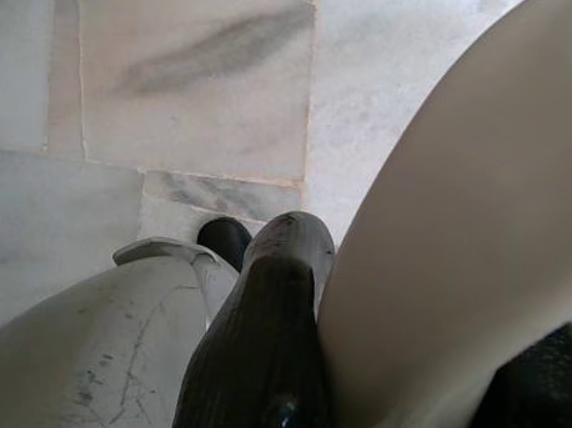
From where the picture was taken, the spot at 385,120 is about 24.8 inches away.
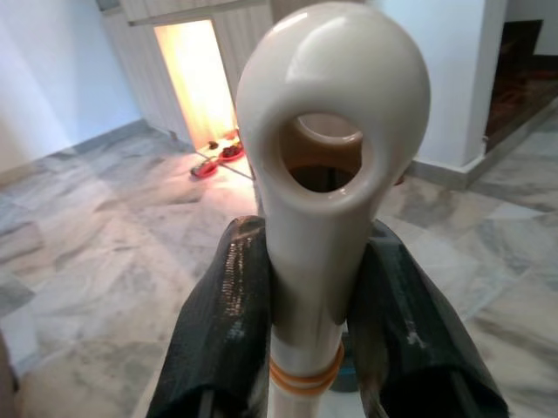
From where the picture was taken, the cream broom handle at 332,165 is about 2.7 inches away.
